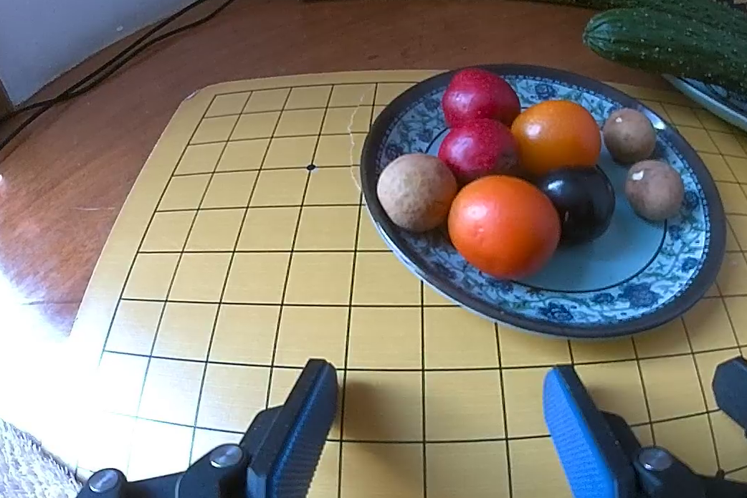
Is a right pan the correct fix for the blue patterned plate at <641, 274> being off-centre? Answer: Yes.
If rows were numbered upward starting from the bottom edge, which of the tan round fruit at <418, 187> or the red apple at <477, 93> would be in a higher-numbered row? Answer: The red apple.
